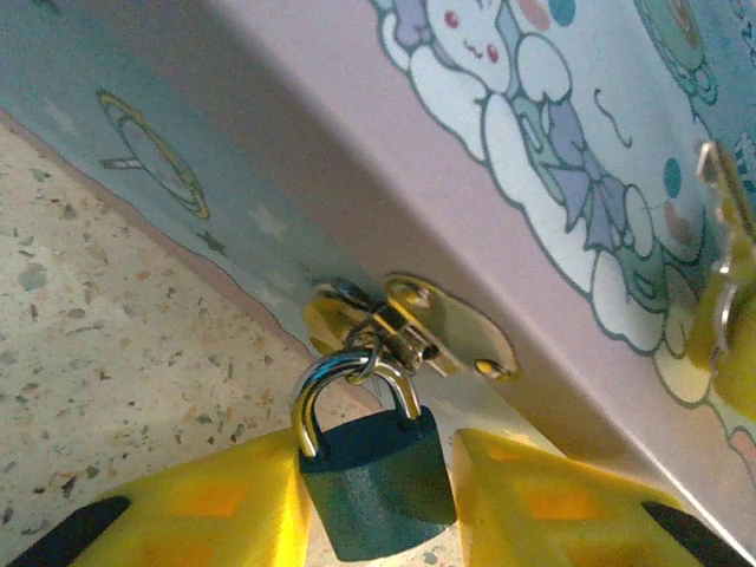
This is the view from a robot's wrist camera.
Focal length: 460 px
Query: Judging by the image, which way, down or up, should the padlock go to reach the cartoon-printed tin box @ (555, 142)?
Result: up
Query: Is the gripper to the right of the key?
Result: no
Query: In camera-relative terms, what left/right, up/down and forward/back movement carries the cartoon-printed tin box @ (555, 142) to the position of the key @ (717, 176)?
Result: right: 1.4cm / down: 0.6cm / back: 0.9cm
